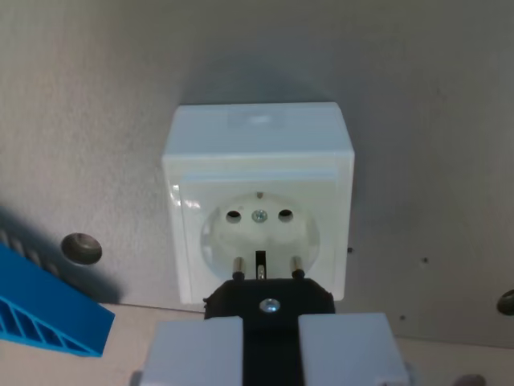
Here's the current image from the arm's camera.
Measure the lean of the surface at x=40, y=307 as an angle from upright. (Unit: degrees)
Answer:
2°
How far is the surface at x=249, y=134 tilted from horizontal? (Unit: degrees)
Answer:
88°
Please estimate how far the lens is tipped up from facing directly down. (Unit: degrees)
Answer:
30°
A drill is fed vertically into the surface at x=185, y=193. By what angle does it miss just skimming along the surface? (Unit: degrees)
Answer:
87°
